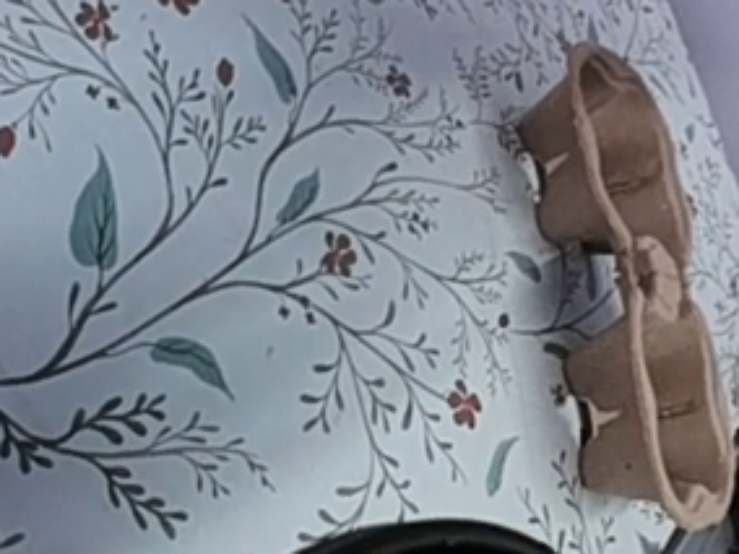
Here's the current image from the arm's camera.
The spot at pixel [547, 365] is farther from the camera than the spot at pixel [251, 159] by 0.101 metres.
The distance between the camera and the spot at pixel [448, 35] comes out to 0.374 metres.
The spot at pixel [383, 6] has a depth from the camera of 0.340 metres.
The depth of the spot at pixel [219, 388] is 0.228 metres.
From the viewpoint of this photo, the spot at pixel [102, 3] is 0.231 metres away.
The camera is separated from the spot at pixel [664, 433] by 0.394 metres.
